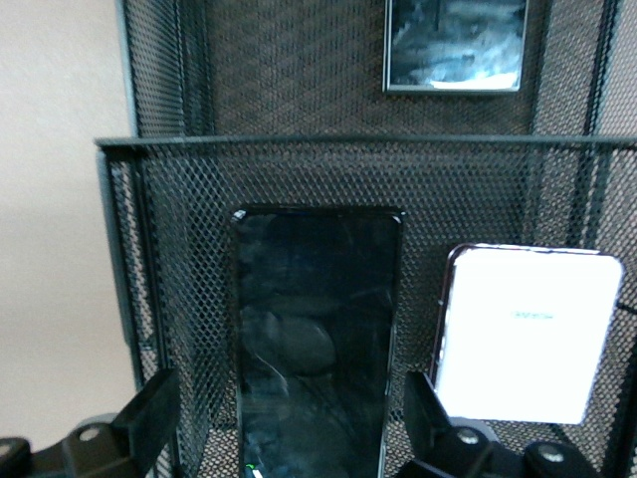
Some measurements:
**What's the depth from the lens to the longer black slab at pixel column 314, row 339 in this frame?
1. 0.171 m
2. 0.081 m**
1. 0.171 m

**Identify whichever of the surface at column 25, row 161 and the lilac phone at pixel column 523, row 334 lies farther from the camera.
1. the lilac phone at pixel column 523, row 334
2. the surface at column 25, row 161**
2. the surface at column 25, row 161

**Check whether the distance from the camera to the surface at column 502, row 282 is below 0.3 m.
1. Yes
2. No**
1. Yes

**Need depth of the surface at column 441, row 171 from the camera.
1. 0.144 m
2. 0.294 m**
2. 0.294 m

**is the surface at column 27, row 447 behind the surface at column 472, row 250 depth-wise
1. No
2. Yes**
1. No

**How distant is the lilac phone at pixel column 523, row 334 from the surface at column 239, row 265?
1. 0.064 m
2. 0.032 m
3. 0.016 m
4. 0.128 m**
4. 0.128 m

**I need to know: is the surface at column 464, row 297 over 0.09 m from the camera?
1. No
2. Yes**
2. Yes

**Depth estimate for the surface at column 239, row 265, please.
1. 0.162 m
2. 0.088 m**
1. 0.162 m

